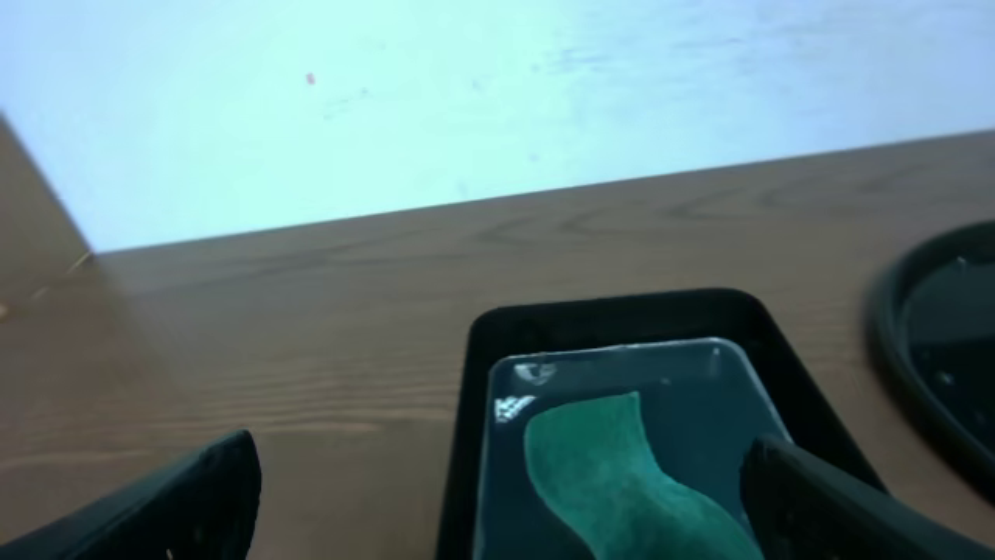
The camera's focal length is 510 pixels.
### What's the range from the camera to the small rectangular black tray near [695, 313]?
0.335 meters

### Gripper-to-green sponge alignment offset, please.
0.060 meters to the right and 0.115 meters down

### Sideways adjustment for the small rectangular black tray?
0.129 meters to the right

### gripper pushed 0.13 meters where it points... still short of the green sponge?
no

